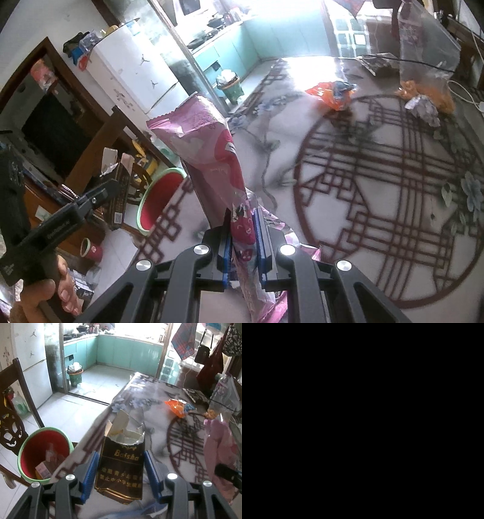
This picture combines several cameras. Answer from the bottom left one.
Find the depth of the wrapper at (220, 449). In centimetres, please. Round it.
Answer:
The wrapper at (220, 449) sits 13 cm from the camera.
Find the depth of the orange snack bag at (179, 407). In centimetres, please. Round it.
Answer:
The orange snack bag at (179, 407) sits 46 cm from the camera.
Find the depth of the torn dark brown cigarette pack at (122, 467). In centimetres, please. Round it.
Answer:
The torn dark brown cigarette pack at (122, 467) sits 11 cm from the camera.
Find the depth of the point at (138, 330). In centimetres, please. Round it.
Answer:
The point at (138, 330) sits 227 cm from the camera.
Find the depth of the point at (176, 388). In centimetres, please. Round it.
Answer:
The point at (176, 388) sits 66 cm from the camera.
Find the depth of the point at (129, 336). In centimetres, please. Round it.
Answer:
The point at (129, 336) sits 216 cm from the camera.
